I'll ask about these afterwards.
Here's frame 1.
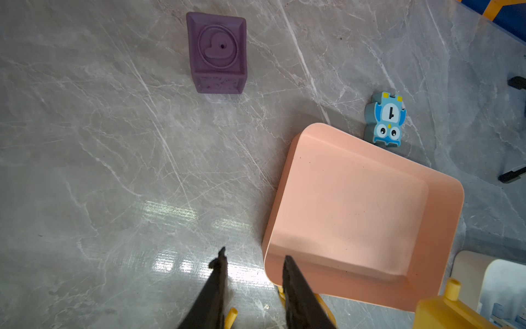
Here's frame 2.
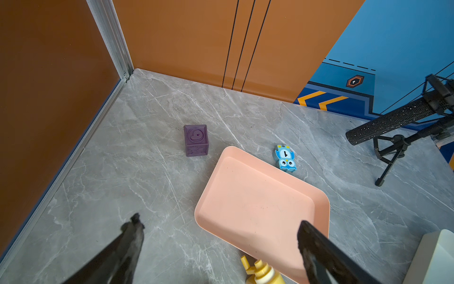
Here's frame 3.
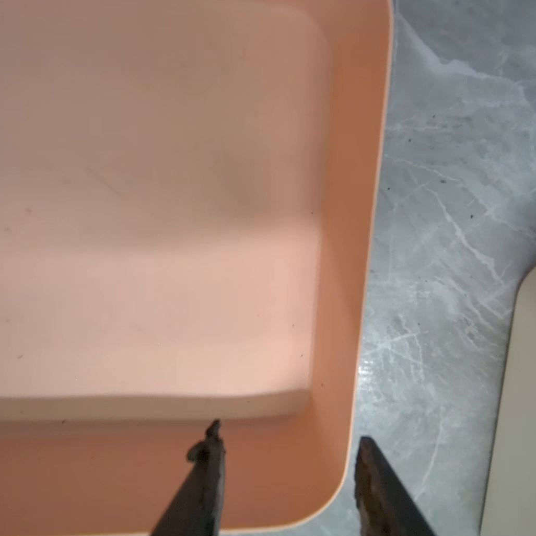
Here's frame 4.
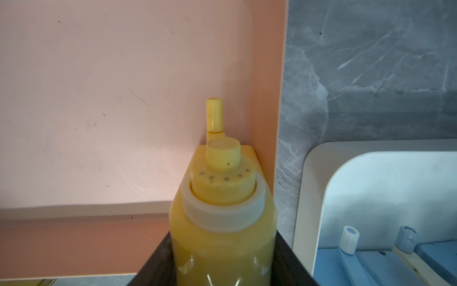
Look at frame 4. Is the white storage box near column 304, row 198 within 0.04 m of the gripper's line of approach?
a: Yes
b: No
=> b: No
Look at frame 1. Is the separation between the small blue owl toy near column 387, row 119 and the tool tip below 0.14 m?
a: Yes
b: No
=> b: No
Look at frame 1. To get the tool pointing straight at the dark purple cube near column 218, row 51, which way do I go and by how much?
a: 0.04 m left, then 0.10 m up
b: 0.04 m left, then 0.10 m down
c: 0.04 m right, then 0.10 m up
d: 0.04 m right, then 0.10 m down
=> a: 0.04 m left, then 0.10 m up
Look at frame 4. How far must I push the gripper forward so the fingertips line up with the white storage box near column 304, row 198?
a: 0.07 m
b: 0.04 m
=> b: 0.04 m
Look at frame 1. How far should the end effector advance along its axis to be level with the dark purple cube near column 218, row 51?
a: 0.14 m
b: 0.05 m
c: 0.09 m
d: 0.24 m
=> a: 0.14 m
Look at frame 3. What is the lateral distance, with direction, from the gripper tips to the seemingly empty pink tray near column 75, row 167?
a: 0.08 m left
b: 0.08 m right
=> a: 0.08 m left
